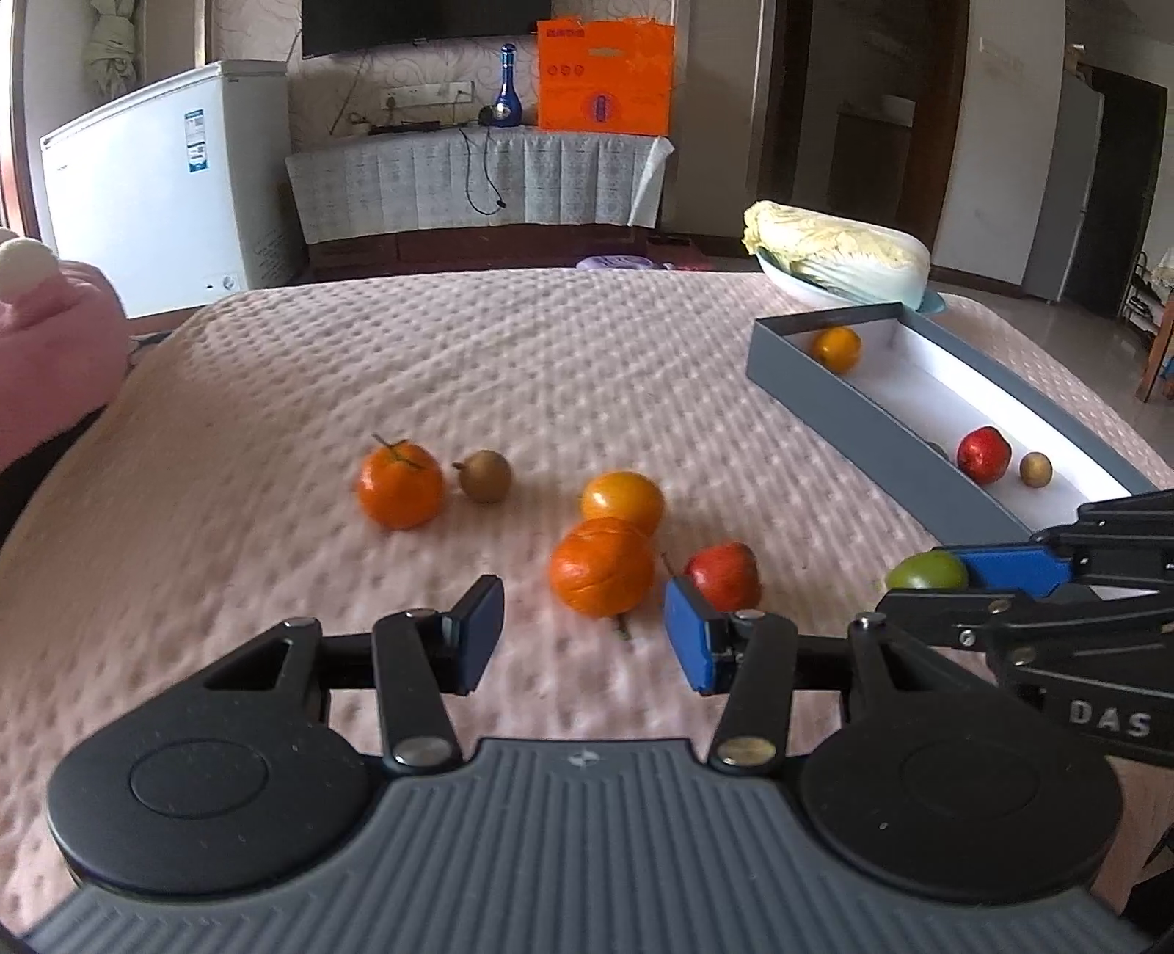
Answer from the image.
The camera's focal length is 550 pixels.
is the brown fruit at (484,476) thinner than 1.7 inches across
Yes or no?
Yes

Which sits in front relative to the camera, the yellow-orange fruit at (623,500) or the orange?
Closer: the orange

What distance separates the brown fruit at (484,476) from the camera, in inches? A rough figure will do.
Depth: 10 inches.

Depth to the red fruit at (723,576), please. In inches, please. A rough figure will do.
About 8 inches from the camera.

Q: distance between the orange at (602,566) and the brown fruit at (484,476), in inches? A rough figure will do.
approx 3 inches

